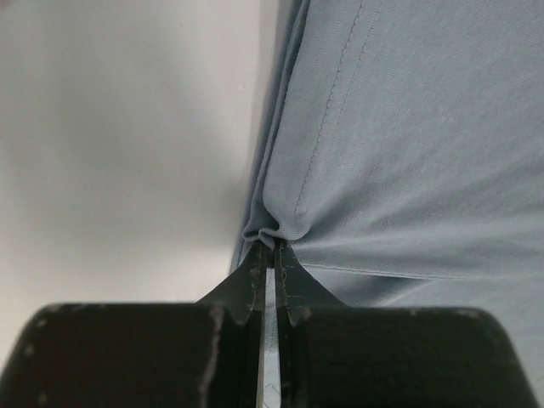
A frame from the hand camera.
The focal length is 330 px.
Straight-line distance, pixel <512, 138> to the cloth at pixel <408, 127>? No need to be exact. ~2 inches
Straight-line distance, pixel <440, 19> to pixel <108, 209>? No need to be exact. ~6 inches
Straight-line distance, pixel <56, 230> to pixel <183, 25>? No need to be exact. ~4 inches
